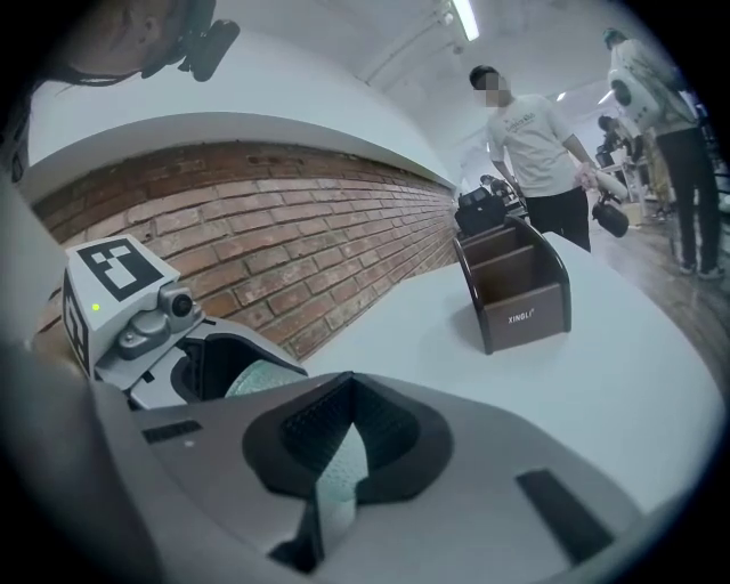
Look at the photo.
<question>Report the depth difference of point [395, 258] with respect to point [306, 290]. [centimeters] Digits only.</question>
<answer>31.5</answer>
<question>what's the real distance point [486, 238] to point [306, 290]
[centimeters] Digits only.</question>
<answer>41.2</answer>
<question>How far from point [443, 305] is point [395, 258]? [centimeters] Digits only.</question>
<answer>47.4</answer>
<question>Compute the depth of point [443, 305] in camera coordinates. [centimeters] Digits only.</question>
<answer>33.1</answer>
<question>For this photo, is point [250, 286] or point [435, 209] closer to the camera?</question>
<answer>point [250, 286]</answer>
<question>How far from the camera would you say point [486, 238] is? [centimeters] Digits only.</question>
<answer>19.4</answer>
